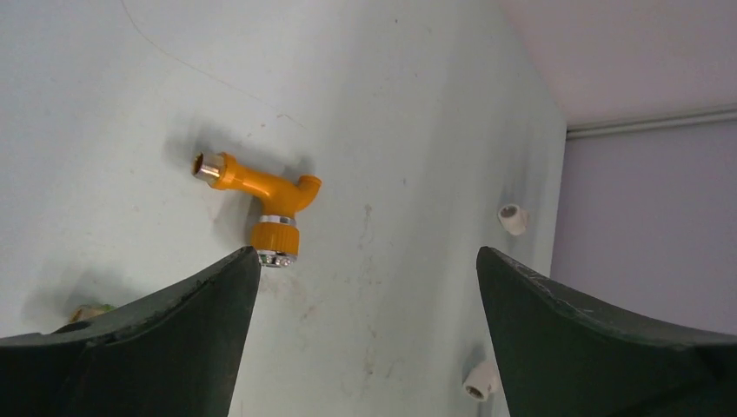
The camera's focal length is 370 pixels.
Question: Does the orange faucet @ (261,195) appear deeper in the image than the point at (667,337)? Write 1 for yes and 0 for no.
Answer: 1

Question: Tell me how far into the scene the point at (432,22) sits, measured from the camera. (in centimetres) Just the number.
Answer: 48.6

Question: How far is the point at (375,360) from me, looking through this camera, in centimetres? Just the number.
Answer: 41.4

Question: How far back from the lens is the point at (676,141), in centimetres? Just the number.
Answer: 82.1

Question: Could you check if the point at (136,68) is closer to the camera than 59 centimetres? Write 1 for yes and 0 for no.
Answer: 1

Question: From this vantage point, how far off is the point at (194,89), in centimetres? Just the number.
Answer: 26.7

